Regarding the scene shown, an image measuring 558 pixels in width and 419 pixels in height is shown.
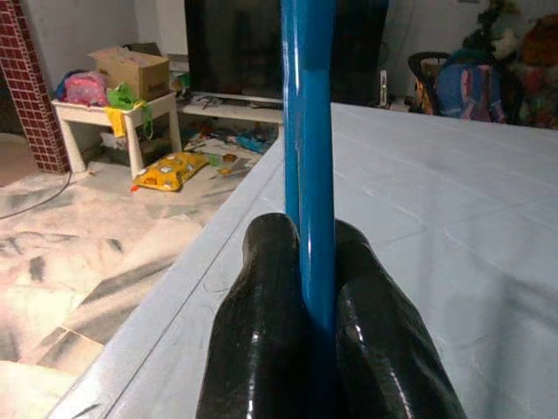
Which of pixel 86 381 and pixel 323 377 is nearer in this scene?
pixel 323 377

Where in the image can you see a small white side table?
(134, 149)

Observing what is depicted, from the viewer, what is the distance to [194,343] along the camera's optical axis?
24.9 centimetres

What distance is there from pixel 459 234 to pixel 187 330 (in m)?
0.303

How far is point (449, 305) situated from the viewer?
296 millimetres

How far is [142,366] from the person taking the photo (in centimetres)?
23.1

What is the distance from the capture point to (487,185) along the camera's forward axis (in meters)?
0.501

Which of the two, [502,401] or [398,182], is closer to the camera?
[502,401]

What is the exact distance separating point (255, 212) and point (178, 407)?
224mm

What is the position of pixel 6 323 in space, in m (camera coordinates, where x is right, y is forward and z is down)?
(-0.808, 1.033, 0.337)

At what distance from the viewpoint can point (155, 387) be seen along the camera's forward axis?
0.721 ft

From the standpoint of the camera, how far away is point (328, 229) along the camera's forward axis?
0.067 meters

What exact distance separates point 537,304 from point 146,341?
1.052ft

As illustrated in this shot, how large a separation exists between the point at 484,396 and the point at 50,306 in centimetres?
122.1

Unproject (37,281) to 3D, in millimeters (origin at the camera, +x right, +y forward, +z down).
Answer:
(-814, 1169, 243)

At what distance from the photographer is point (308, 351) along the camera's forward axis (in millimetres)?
61

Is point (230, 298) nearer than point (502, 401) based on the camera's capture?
Yes

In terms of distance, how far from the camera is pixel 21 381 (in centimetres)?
90.4

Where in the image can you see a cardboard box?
(132, 70)
